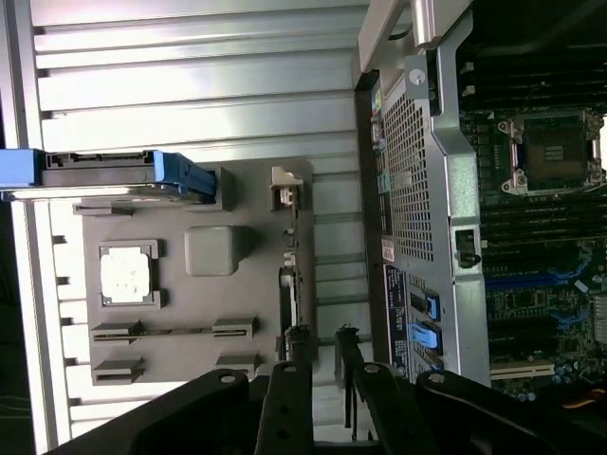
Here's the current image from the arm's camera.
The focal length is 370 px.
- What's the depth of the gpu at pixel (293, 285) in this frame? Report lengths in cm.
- 28.1 centimeters
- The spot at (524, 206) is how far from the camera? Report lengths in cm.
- 34.3 centimeters
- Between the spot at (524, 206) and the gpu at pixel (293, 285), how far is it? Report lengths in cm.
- 23.0 centimeters
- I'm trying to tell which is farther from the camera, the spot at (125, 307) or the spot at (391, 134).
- the spot at (125, 307)
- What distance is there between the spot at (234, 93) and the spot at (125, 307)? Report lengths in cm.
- 22.5 centimeters
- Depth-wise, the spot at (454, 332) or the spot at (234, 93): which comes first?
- the spot at (454, 332)
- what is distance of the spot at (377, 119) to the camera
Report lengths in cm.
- 32.7 centimeters
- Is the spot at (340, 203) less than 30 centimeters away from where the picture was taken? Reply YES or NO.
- NO
